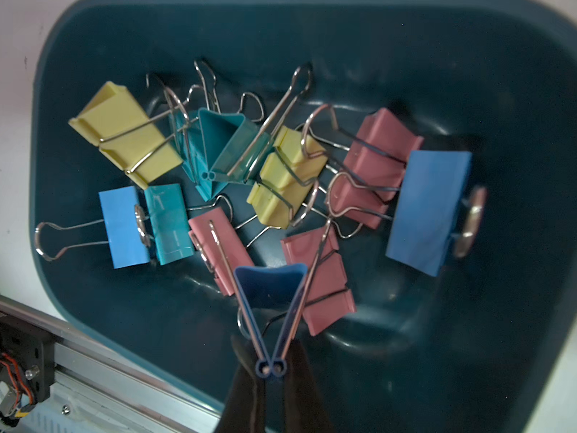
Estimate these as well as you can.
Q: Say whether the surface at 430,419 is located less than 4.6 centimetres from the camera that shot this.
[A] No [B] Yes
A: A
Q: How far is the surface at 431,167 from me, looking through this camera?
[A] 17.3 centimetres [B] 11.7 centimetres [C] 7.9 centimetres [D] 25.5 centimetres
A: B
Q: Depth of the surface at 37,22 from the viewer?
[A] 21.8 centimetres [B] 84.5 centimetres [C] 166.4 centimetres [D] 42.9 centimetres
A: A
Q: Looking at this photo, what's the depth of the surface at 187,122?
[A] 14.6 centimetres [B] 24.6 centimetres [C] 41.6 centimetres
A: A
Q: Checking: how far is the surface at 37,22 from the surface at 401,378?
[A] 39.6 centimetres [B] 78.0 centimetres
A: A
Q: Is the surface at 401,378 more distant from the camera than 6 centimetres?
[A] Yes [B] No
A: A
